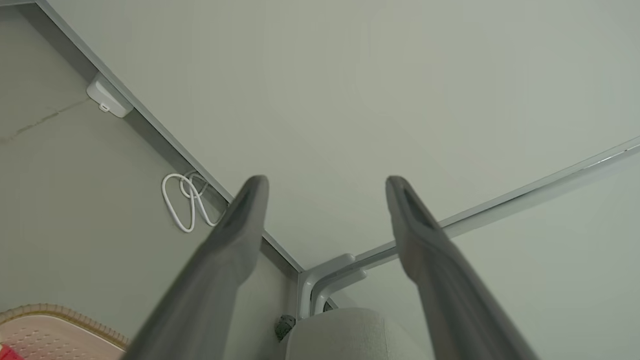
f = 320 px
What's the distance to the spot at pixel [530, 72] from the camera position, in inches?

I'd estimate 24.7 inches.

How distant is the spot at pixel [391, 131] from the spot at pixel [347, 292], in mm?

approx 601 millimetres

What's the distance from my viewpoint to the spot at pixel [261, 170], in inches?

The depth is 31.6 inches.

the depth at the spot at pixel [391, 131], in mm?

Close to 726 millimetres.

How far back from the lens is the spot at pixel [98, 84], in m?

0.703 metres from the camera.

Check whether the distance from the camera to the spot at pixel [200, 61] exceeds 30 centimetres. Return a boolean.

True

